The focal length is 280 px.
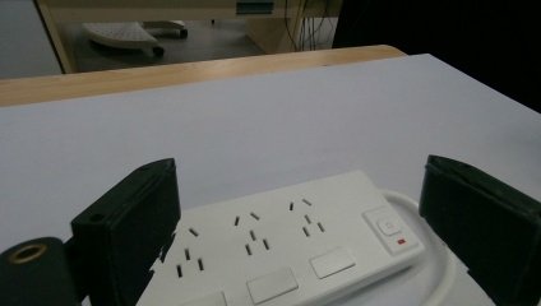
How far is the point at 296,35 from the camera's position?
1.624m

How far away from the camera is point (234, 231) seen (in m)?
0.191

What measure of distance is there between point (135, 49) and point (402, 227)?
1780 millimetres

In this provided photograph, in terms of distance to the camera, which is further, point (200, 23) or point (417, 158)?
point (200, 23)

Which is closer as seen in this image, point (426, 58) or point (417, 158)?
point (417, 158)

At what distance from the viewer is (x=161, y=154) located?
0.878ft

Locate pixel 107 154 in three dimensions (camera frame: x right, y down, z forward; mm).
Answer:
(-153, 2, 258)

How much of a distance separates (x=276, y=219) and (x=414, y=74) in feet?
1.461

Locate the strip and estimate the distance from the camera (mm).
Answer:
[281, 249], 187 mm

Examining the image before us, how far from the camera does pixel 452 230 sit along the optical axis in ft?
0.266

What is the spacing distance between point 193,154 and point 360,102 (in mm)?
253

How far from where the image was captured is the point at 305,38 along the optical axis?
5.531 ft

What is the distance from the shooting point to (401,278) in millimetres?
210

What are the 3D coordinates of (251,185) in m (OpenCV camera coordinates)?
(-0.017, 0.030, 0.256)

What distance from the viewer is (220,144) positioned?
29.0cm

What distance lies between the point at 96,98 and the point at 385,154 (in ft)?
1.116

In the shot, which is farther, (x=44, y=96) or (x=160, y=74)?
(x=160, y=74)

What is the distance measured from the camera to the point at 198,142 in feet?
0.946
